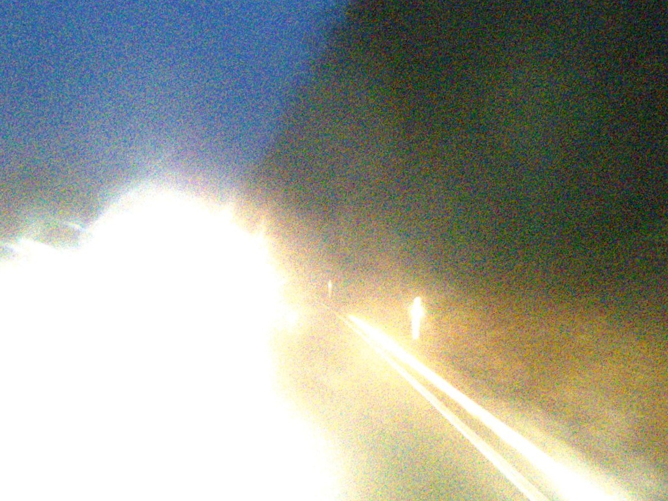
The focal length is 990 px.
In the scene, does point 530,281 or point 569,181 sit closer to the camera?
point 569,181

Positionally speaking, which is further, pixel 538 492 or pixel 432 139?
pixel 432 139

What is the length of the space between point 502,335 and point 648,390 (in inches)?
408

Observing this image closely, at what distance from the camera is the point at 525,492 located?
7278 mm

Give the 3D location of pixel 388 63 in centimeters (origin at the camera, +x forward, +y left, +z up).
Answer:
(3933, -216, 708)

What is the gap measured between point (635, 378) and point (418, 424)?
8.38ft

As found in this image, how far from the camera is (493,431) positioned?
917cm

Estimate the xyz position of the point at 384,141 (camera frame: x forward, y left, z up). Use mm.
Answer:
(46236, -2378, 4852)

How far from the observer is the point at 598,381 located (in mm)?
11802

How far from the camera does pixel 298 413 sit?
36.3ft

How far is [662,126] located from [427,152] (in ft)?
71.7

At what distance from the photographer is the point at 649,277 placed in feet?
51.9

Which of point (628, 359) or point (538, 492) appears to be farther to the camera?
point (628, 359)

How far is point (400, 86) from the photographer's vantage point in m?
39.3

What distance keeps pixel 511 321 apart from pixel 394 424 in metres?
11.5

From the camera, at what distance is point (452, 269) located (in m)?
35.3

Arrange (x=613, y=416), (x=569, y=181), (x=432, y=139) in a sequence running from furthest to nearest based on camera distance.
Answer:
(x=432, y=139)
(x=569, y=181)
(x=613, y=416)

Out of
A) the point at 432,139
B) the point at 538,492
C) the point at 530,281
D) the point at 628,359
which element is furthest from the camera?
the point at 432,139

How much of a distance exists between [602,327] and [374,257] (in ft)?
133

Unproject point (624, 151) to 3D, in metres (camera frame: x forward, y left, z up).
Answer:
(18.83, -5.51, 1.78)

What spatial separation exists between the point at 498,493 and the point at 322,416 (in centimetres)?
400

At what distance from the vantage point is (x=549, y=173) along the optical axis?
88.7ft

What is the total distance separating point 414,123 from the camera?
4253cm
